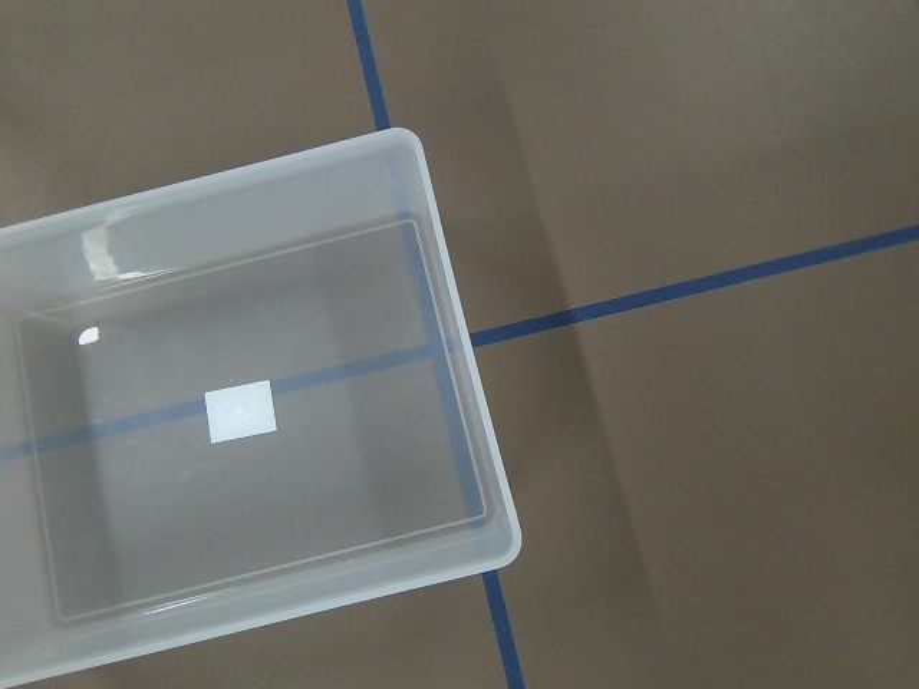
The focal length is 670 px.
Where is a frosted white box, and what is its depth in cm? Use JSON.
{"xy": [292, 276], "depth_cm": 46.6}
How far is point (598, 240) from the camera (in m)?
0.461
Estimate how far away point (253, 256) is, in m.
0.469
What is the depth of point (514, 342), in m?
0.452
